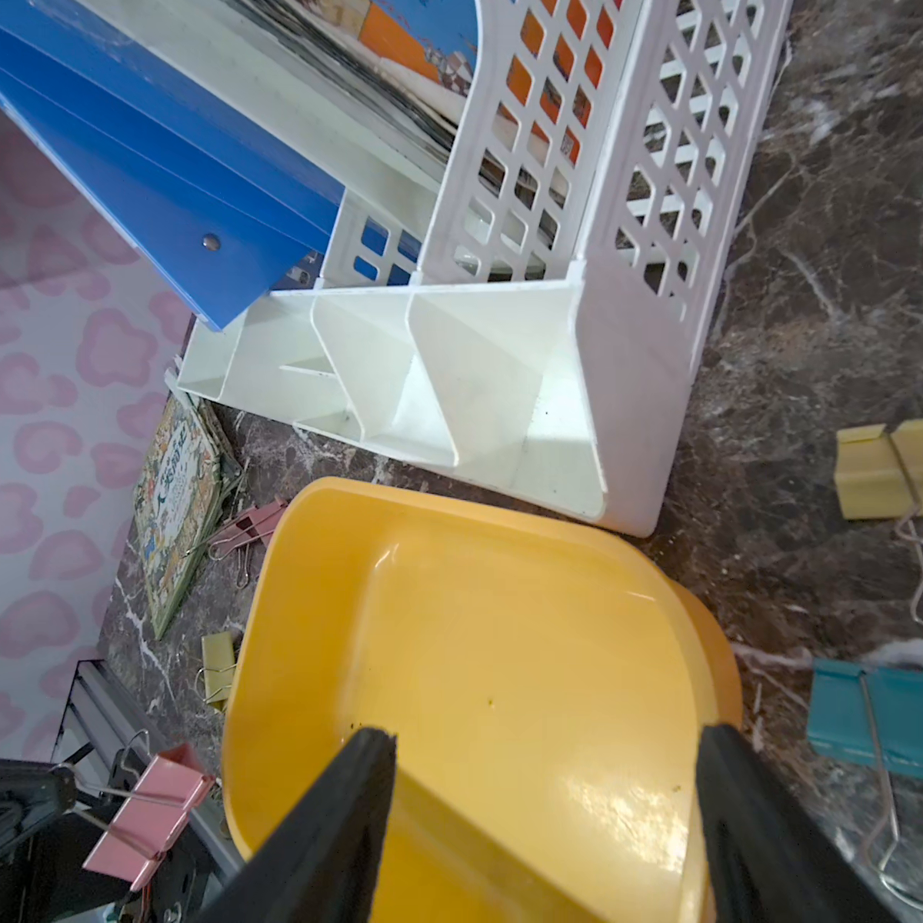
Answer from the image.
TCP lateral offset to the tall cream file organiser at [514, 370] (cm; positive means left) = +1.3
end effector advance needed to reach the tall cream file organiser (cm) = 18.1
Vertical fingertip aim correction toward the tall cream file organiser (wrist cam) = up
